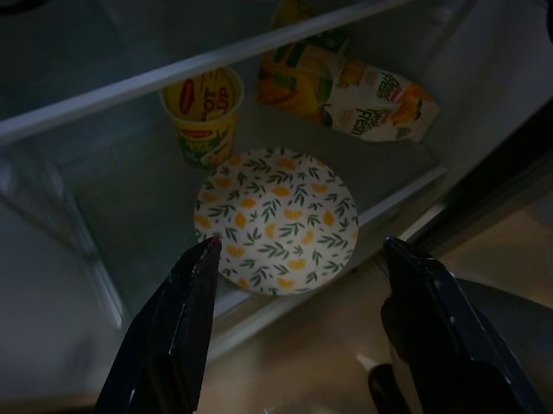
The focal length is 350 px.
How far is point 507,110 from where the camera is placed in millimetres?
268

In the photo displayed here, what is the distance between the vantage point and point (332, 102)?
31.0cm

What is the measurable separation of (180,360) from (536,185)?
31.0 cm

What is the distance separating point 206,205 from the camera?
11.58 inches

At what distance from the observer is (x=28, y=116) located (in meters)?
0.140

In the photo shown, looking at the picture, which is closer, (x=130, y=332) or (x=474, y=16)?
(x=130, y=332)

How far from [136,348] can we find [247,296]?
213 millimetres

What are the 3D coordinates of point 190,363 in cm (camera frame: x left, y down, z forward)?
(1.9, 3.4, 7.5)

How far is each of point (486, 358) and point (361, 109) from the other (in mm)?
276

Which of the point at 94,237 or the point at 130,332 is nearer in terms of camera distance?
the point at 130,332

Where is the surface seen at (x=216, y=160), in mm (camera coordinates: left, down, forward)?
(55, -42, 300)

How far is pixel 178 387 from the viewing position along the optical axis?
70mm

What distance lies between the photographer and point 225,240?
28.5cm

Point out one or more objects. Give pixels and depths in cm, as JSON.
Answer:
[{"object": "yellow cup", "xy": [204, 110], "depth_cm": 27.7}, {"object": "orange-and-white food pouch", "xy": [362, 90], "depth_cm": 30.3}]

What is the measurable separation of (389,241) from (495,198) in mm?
271

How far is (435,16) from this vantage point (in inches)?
11.10

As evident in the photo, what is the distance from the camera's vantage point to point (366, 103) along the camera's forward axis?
12.05 inches
